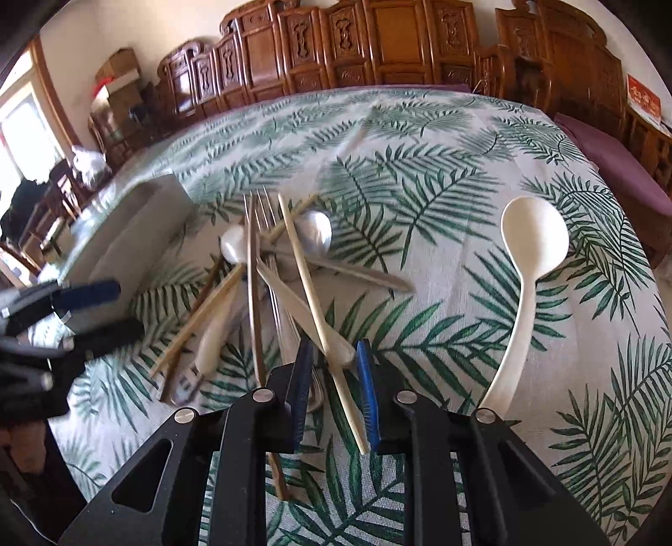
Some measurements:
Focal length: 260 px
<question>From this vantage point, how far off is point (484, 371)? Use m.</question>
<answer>Depth: 0.113 m.</answer>
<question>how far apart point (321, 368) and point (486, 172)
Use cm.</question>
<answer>23.4 cm</answer>
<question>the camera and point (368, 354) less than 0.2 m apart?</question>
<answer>yes</answer>
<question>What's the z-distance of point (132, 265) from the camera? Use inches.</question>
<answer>Close to 7.8 in.</answer>
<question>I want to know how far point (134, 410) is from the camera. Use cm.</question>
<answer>Depth: 13.2 cm.</answer>
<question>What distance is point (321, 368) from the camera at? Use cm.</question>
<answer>Depth: 13.4 cm.</answer>
